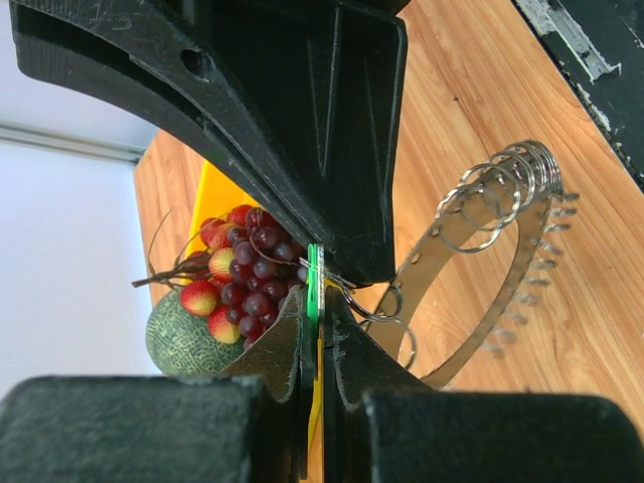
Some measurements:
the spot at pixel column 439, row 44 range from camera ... 36.9 centimeters
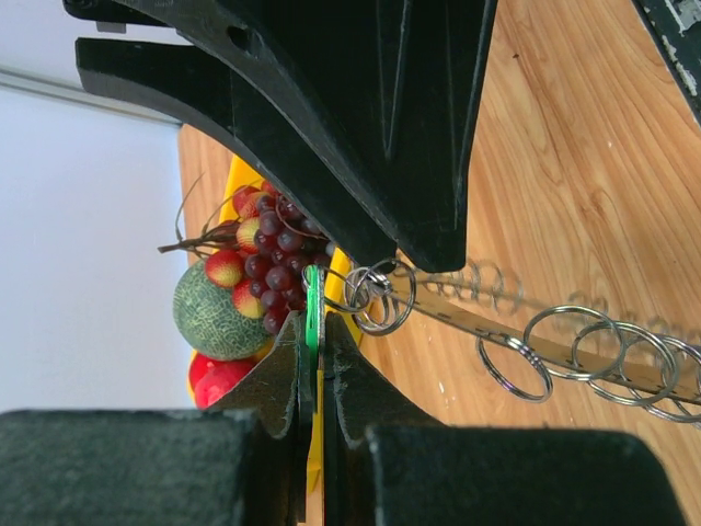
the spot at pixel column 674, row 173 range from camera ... 25.7 centimeters
